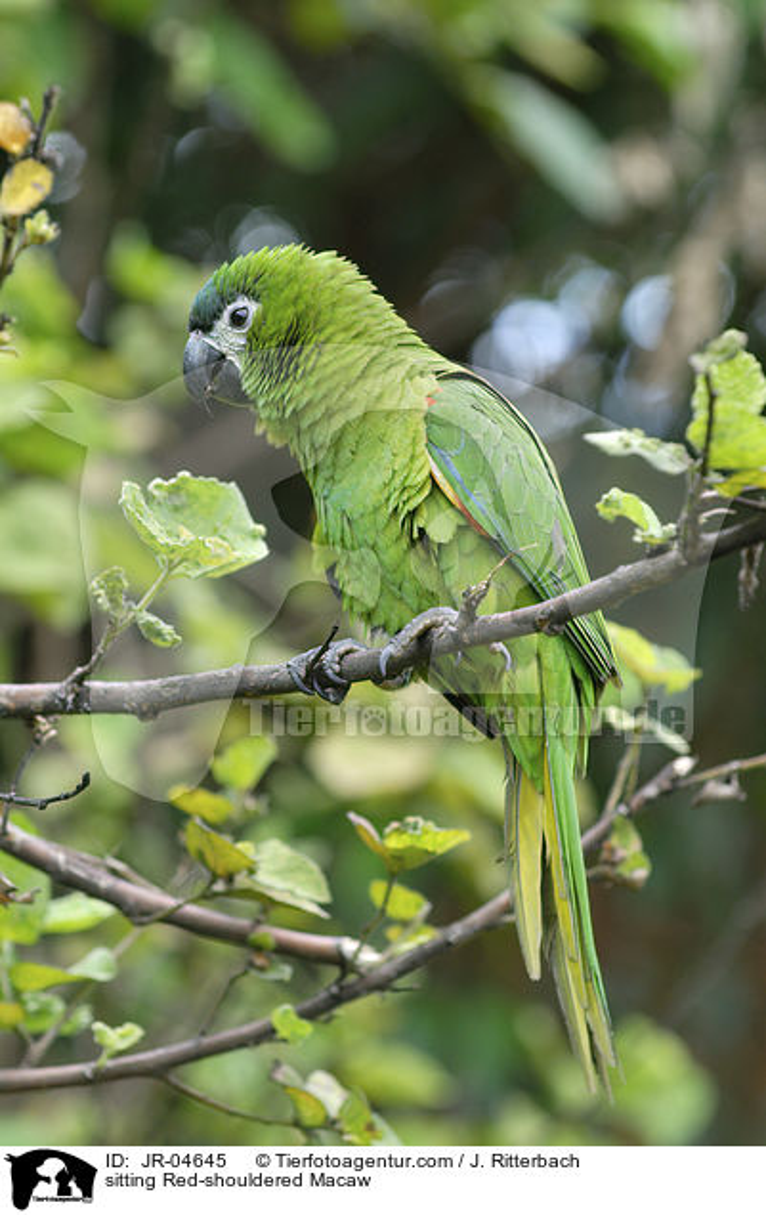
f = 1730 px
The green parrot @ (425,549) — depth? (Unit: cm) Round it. 58
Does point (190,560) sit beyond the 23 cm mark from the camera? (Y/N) Y.
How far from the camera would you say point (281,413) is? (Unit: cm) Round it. 56
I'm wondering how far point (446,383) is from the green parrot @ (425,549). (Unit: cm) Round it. 6
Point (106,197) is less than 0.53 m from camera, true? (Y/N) N.
